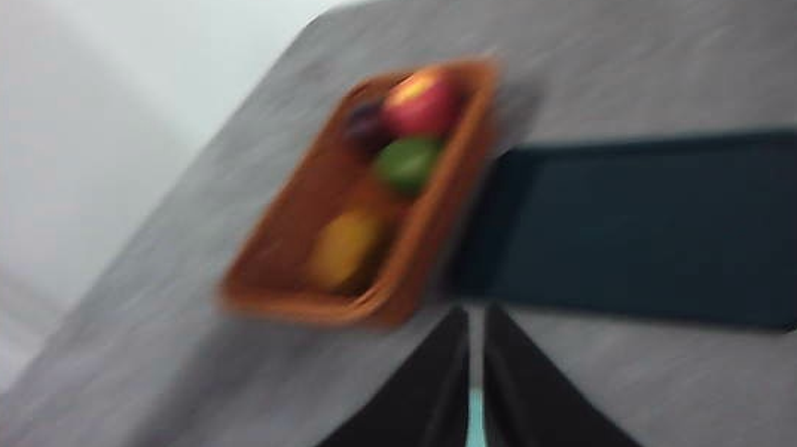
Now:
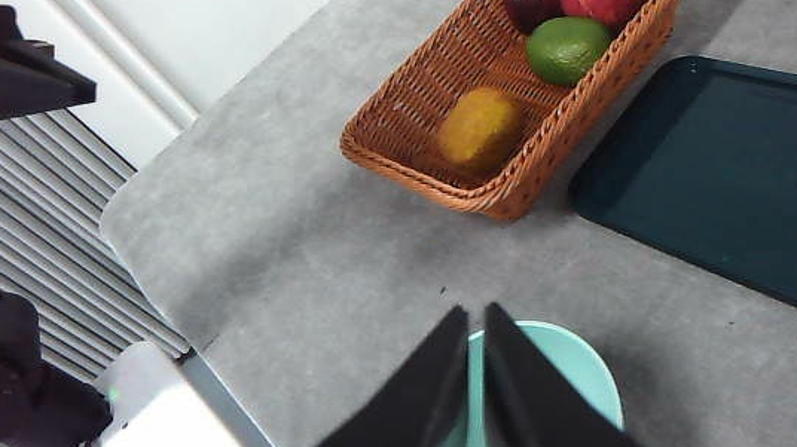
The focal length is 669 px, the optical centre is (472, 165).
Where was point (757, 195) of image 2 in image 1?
[595, 239]
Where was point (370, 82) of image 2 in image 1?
[236, 241]
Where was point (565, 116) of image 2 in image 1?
[421, 218]
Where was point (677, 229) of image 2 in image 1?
[542, 285]
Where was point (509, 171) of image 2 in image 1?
[386, 275]
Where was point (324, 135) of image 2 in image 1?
[201, 302]
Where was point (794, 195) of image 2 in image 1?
[621, 231]
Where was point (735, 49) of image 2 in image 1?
[549, 134]
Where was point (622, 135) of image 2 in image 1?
[478, 223]
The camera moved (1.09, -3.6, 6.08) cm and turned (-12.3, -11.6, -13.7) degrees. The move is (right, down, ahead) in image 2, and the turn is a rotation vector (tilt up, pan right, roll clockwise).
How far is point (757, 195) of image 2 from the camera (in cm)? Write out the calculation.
Match in image 1: (595, 239)
Lens distortion: small
Without the rotation = (595, 239) rotated by (12.3, 11.6, 13.7) degrees = (735, 141)
Parallax in y = 141 - 195 = -54 px
Pixels from centre = 141 - 165 = -24 px
Depth = (focal length · move down - pixels from centre · move ahead) / parallax = (669 · (-3.6) - (-24) · 6.08) / (-54) = (-2408.4 - (-145.92)) / (-54) = -2262.48 / (-54) = 41.9 cm
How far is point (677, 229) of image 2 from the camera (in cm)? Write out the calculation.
Match in image 1: (542, 285)
Lens distortion: small
Without the rotation = (542, 285) rotated by (12.3, 11.6, 13.7) degrees = (666, 173)
Parallax in y = 173 - 229 = -56 px
Pixels from centre = 173 - 165 = 8 px
Depth = (focal length · move down - pixels from centre · move ahead) / parallax = (669 · (-3.6) - 8 · 6.08) / (-56) = (-2408.4 - 48.64) / (-56) = -2457.04 / (-56) = 43.9 cm
